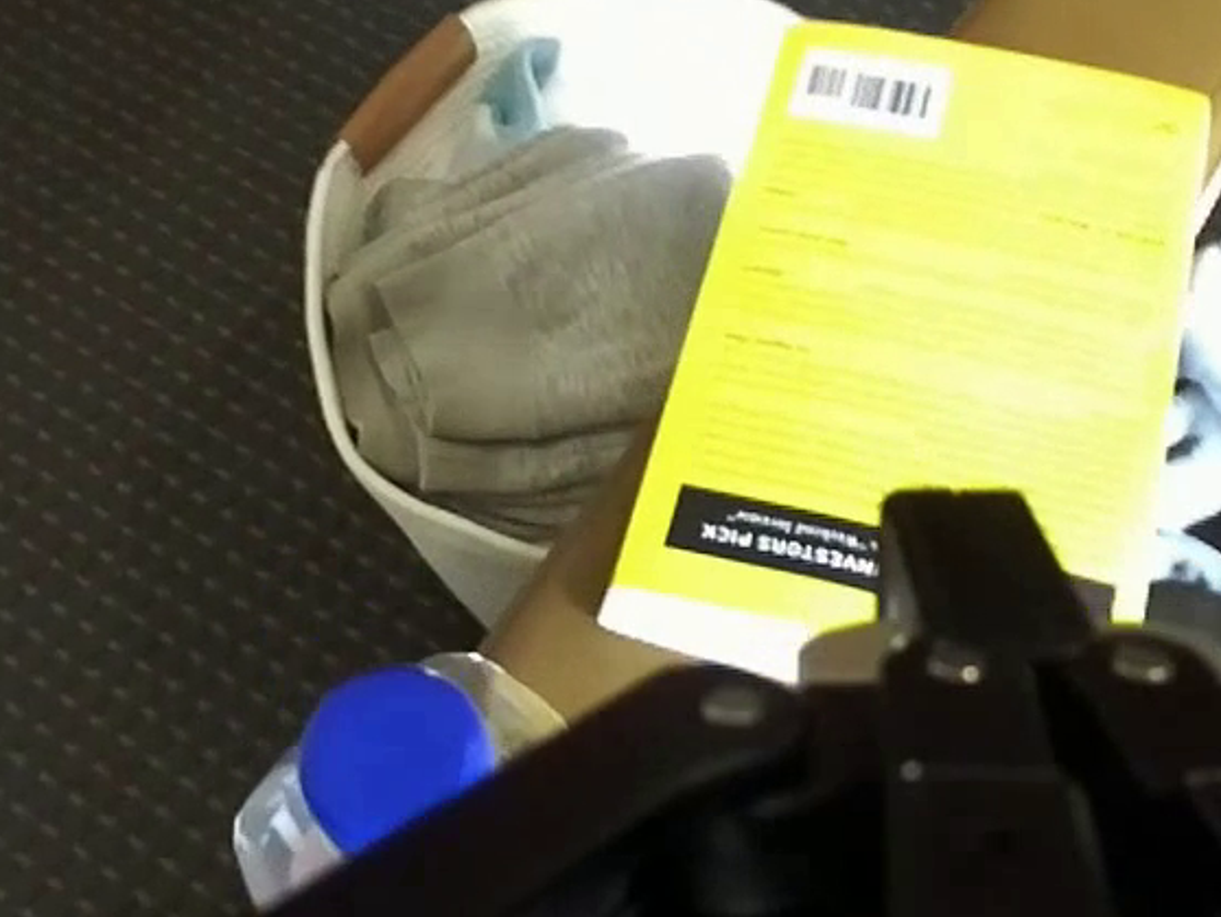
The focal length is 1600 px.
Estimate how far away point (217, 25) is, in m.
1.463
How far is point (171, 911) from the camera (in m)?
1.088
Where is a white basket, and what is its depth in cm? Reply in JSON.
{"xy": [329, 320], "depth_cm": 93.3}
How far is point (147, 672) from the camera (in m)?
1.164
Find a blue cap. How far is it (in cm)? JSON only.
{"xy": [397, 756], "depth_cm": 24.7}
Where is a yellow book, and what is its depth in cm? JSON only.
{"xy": [946, 298], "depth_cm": 46.5}
